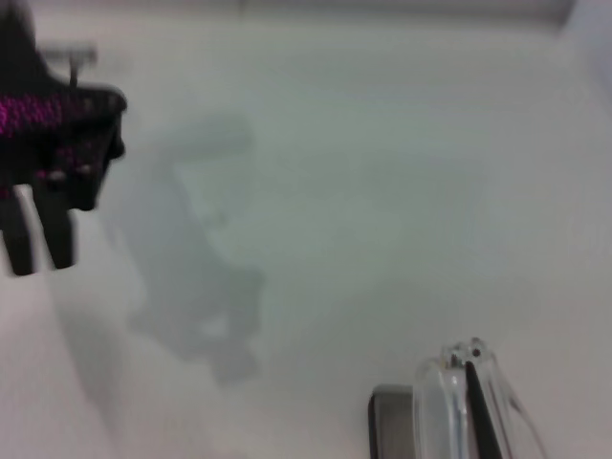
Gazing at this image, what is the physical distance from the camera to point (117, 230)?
1.481ft

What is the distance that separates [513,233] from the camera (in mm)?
492

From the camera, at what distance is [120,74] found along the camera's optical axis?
1.900 ft

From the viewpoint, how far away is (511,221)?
1.642 ft

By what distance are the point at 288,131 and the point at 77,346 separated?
27.0 cm

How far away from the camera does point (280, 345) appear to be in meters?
0.402

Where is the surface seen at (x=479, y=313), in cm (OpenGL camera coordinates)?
(12.5, -6.2, -43.7)

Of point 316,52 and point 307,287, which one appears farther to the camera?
point 316,52

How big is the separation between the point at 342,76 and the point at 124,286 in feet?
1.077

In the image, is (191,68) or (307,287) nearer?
(307,287)

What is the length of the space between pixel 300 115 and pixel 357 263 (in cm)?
18.4

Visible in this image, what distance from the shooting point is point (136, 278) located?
0.425 m

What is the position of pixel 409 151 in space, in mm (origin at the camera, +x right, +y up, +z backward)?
(92, 75, -546)

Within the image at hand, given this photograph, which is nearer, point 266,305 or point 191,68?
point 266,305

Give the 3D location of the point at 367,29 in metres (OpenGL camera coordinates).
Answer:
(0.064, 0.234, -0.673)

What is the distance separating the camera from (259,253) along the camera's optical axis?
1.479 ft

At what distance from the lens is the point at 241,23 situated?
2.170ft

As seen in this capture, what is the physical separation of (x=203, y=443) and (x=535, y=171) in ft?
1.251

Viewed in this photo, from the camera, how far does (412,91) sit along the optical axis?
608mm

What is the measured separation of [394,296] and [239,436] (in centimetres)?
15.4

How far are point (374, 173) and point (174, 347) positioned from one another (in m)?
0.237
